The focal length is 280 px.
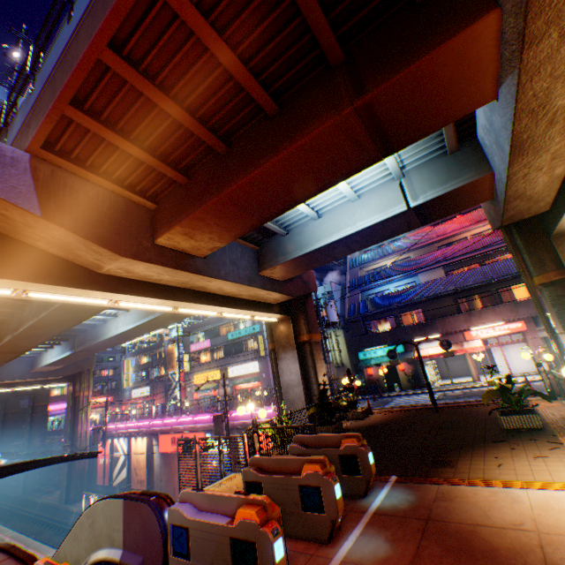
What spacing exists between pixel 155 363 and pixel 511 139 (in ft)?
188

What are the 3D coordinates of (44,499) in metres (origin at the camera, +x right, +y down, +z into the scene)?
(-28.00, 25.51, 33.25)

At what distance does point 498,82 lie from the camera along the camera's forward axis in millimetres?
5660

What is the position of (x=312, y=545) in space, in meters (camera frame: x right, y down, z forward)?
(0.50, 4.42, 4.76)

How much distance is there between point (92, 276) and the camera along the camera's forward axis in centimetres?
888

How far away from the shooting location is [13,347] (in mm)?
19625

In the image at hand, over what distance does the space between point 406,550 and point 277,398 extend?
47.0 feet

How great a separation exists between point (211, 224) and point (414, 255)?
27.5m

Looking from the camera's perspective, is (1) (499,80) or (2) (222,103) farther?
(2) (222,103)

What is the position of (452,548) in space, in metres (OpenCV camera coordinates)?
(2.47, 3.86, 4.10)

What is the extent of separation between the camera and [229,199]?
314 inches

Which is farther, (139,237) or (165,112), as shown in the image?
(139,237)

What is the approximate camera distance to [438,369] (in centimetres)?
2950

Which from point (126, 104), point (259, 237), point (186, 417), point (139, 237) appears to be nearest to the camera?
point (126, 104)

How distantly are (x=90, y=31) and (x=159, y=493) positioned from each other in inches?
355

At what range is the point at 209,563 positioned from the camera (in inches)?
155

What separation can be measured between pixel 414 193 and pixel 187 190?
307 inches

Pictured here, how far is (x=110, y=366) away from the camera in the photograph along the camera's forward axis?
6644 cm

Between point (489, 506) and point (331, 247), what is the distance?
9.25 meters

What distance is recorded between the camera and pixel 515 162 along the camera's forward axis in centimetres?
708

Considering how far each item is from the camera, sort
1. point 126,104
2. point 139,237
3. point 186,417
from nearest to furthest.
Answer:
1. point 126,104
2. point 139,237
3. point 186,417

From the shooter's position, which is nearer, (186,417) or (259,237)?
(259,237)

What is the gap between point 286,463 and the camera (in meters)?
5.63
